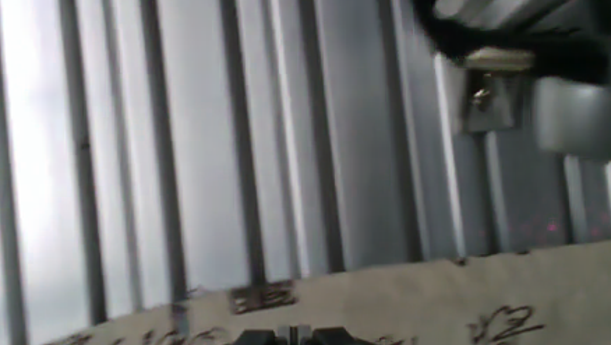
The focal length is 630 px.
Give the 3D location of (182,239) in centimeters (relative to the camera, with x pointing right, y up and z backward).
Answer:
(-6.3, -3.4, -32.3)

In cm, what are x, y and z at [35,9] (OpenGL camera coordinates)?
(-13.9, 8.4, -32.5)

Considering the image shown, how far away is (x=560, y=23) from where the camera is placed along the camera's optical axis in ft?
1.072

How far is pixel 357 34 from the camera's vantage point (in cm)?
32.9

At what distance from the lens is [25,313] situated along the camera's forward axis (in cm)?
32.0

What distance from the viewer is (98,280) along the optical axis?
12.60 inches

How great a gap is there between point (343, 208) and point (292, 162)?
0.036 meters

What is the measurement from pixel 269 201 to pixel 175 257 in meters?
0.056

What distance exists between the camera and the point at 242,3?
32.9 cm

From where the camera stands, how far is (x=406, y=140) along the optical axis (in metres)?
0.328

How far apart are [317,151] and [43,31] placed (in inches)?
6.06

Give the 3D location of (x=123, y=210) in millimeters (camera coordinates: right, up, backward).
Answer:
(-93, -19, -323)

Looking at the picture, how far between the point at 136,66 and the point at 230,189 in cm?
8.0

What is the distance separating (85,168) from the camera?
1.060 feet

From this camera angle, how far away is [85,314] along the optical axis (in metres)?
0.319

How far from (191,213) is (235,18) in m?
0.103

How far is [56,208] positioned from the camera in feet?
1.058

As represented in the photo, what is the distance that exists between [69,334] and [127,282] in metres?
0.037
